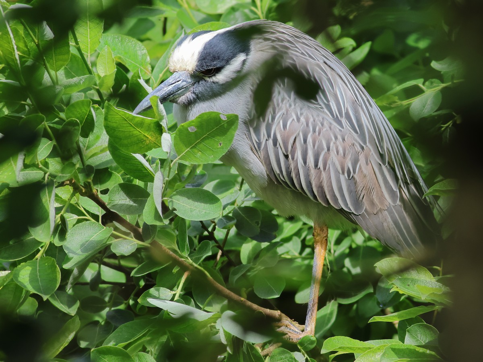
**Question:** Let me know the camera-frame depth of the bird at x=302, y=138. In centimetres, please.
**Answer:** 91.0 cm

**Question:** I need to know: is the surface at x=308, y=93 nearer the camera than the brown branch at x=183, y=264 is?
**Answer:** yes

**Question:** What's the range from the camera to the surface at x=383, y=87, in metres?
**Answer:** 0.565 m

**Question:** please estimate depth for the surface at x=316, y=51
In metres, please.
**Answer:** 1.019 m

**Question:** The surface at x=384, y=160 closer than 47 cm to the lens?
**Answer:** no

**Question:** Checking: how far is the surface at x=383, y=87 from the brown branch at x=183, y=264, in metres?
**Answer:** 0.282 m

